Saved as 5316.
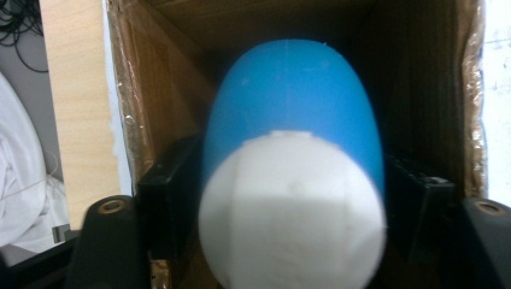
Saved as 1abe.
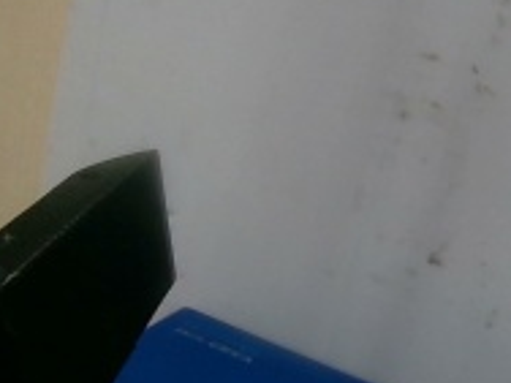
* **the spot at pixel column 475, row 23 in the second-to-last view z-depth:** 7 centimetres
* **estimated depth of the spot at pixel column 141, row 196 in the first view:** 7 centimetres
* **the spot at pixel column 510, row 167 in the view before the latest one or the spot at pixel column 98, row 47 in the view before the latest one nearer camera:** The spot at pixel column 510, row 167 in the view before the latest one
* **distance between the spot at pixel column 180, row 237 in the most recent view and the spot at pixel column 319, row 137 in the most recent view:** 10 centimetres
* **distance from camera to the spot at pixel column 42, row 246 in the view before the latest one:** 99 centimetres
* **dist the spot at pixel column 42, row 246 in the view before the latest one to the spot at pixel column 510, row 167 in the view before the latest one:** 134 centimetres
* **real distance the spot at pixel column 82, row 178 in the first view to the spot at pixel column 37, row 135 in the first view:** 100 centimetres
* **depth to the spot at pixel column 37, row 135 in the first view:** 102 centimetres
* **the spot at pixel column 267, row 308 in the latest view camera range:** 34 centimetres
